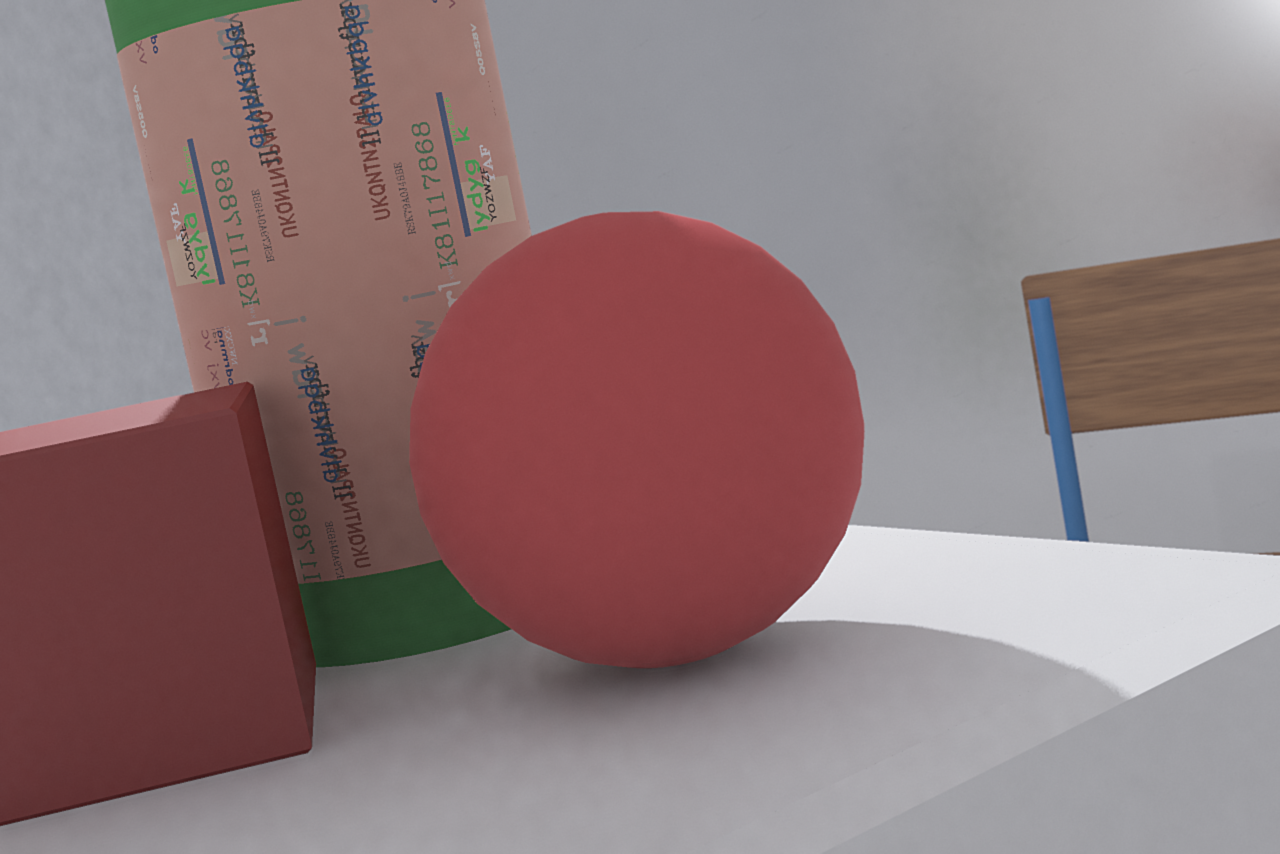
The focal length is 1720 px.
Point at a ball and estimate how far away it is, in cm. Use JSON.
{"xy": [637, 439], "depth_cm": 22.0}
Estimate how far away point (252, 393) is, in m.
0.280
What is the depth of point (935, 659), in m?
0.232
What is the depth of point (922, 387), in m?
3.856
